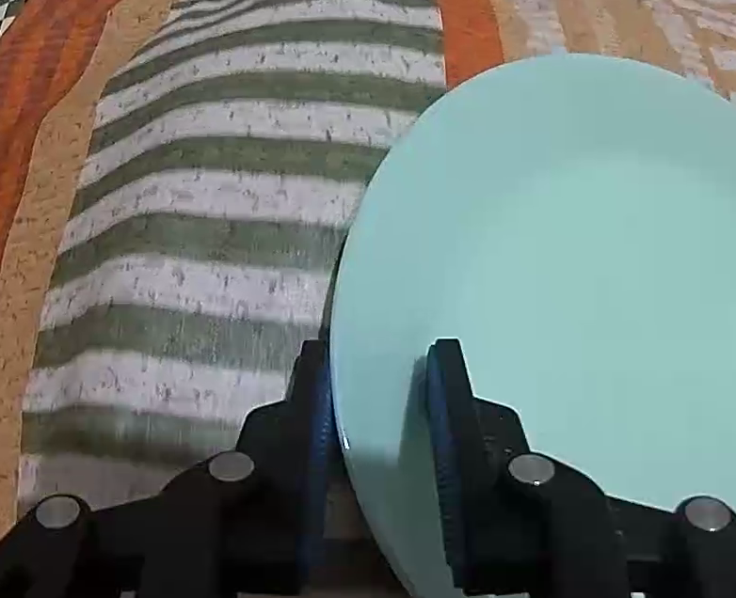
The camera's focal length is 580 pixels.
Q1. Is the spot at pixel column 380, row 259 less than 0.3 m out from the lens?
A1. Yes.

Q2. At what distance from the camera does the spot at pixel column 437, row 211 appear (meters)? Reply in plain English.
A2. Seen from the camera, the spot at pixel column 437, row 211 lies at a depth of 0.135 m.

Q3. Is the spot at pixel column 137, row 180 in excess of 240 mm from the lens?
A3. No.

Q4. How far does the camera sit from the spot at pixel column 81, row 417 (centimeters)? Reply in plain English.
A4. The spot at pixel column 81, row 417 is at a depth of 11.9 cm.

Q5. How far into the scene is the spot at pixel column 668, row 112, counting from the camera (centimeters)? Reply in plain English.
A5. The z-distance from the camera to the spot at pixel column 668, row 112 is 15.7 cm.

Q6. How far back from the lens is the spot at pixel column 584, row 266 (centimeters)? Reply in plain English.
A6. In camera coordinates, the spot at pixel column 584, row 266 has a depth of 14.6 cm.

